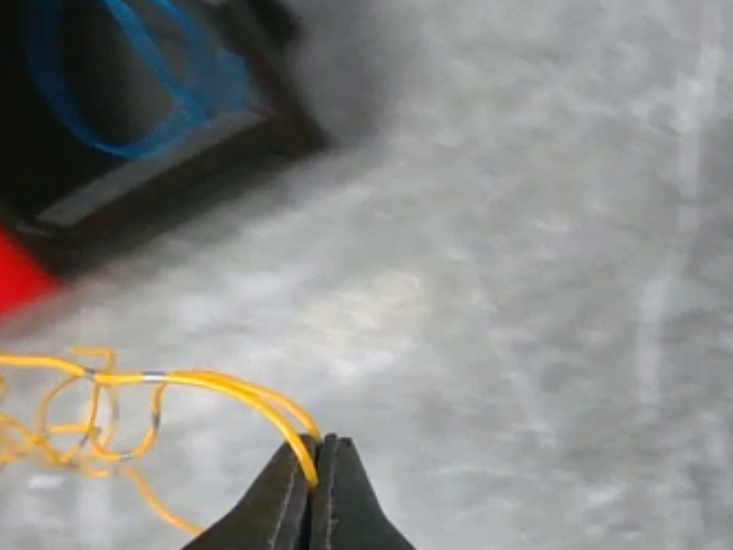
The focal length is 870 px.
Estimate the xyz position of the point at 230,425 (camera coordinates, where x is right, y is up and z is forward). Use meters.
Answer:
(-0.053, -0.058, 0.332)

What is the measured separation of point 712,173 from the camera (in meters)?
0.281

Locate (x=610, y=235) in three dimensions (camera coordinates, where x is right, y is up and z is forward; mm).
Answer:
(80, 13, 290)

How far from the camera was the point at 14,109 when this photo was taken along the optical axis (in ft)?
1.086

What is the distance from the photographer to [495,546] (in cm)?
29.4

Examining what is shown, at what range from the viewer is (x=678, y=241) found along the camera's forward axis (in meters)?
0.283

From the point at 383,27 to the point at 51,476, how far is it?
0.742ft

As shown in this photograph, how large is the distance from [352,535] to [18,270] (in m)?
0.262

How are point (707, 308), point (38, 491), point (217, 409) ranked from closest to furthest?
point (707, 308)
point (217, 409)
point (38, 491)

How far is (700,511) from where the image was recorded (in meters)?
0.273

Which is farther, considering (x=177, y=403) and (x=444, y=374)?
(x=177, y=403)

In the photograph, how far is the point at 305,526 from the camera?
102 millimetres

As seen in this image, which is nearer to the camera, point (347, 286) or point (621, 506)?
point (621, 506)

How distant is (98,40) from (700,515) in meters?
0.291

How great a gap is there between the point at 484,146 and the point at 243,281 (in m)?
0.104

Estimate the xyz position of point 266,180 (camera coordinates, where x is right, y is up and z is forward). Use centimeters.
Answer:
(-3.8, 3.6, 33.5)

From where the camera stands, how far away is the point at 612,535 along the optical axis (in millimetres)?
281

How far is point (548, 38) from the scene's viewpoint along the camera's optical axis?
11.92 inches

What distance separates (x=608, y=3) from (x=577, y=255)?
84mm

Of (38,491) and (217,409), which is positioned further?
(38,491)

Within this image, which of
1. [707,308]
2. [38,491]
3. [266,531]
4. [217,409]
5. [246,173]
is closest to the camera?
[266,531]

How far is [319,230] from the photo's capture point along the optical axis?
0.326 meters

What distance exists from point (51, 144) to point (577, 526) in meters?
0.243
